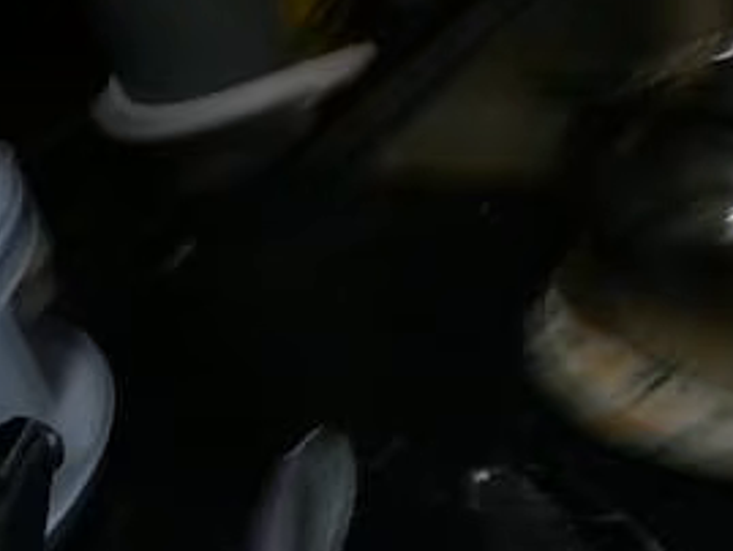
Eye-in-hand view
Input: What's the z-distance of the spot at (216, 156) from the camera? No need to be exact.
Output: 62 centimeters
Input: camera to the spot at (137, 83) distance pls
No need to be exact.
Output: 60 centimeters
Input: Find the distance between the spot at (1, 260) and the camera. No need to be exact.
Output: 38 centimeters
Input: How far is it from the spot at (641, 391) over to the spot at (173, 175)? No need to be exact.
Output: 34 centimeters
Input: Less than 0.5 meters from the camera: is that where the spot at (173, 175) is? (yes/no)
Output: No
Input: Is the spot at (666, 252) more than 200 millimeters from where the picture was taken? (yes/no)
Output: Yes
